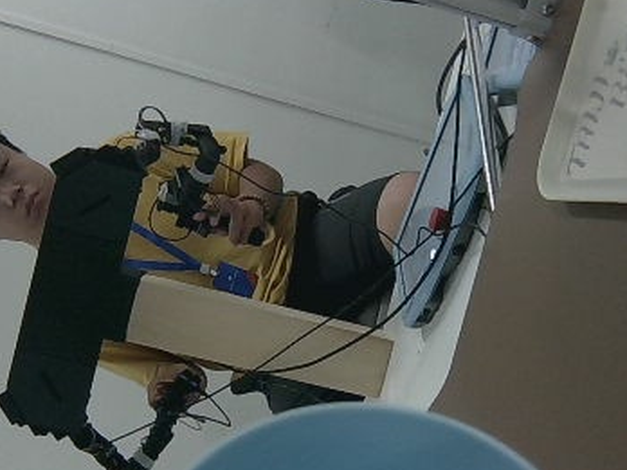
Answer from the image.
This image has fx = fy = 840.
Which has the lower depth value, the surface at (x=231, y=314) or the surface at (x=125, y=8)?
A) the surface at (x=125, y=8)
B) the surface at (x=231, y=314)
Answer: B)
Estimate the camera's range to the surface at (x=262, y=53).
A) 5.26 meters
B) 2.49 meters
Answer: B)
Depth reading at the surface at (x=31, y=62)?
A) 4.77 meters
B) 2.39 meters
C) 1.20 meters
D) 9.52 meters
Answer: B)
